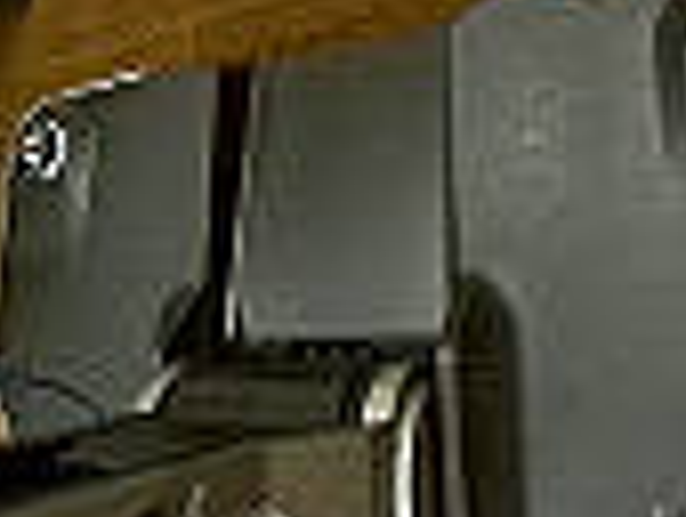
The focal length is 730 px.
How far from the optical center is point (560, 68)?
446 mm

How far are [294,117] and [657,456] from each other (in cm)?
35.2

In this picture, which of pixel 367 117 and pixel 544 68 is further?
pixel 367 117

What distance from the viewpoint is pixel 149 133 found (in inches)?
23.16

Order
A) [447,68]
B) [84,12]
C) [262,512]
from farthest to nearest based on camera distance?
[84,12]
[447,68]
[262,512]

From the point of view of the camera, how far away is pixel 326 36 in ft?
2.254

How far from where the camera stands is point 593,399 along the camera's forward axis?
414mm

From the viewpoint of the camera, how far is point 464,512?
41.0cm

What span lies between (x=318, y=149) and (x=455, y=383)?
0.232m

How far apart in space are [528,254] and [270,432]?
0.190 m

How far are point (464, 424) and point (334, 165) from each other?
22.1cm

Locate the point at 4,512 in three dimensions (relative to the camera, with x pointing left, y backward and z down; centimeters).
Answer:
(8.9, -19.6, 6.7)

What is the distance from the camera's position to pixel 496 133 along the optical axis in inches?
17.97

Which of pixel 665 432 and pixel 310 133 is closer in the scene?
pixel 665 432

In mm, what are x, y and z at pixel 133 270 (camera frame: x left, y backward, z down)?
(165, -574, 9)

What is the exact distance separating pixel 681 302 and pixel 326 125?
0.286 metres

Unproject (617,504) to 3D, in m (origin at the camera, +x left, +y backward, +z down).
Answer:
(-0.148, -0.403, 0.133)

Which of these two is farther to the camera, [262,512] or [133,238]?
[133,238]

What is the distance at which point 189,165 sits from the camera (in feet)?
1.852

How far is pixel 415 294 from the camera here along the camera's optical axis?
1.622 ft

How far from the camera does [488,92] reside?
0.463 metres

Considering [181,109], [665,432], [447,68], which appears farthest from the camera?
[181,109]

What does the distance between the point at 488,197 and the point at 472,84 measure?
7.8cm
